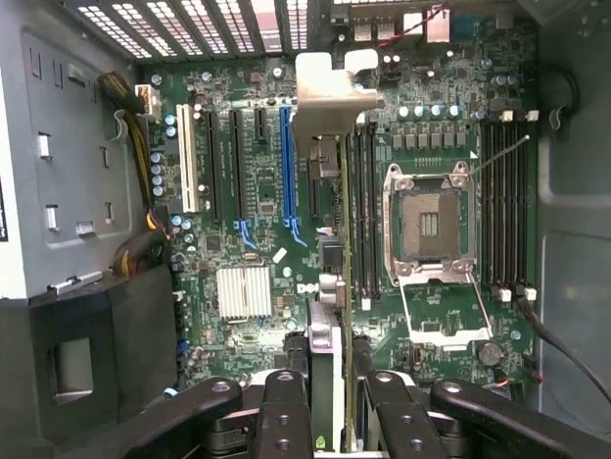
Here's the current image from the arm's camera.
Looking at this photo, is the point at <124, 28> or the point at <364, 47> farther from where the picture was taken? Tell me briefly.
The farther one is the point at <364, 47>.
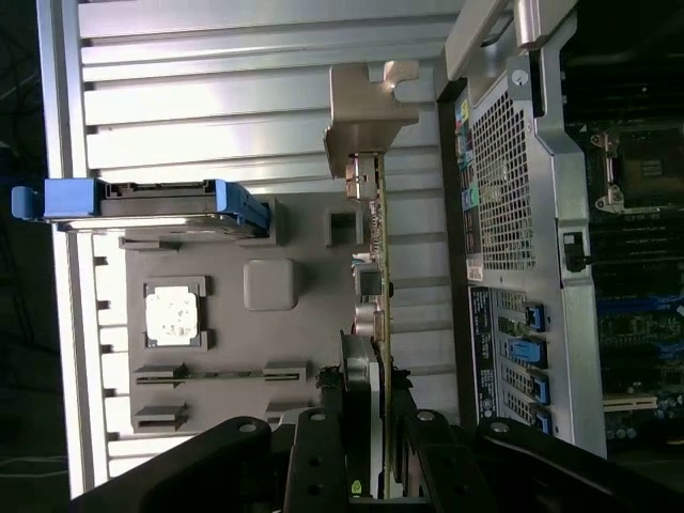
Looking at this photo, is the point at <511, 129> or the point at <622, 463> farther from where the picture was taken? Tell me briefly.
The farther one is the point at <622, 463>.
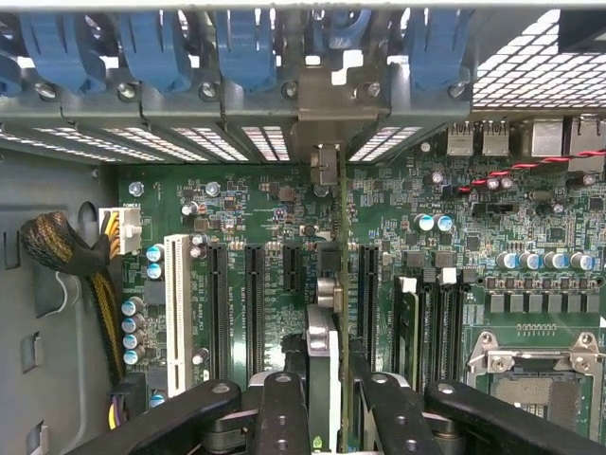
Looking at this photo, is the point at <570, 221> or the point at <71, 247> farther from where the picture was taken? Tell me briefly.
The farther one is the point at <570, 221>.
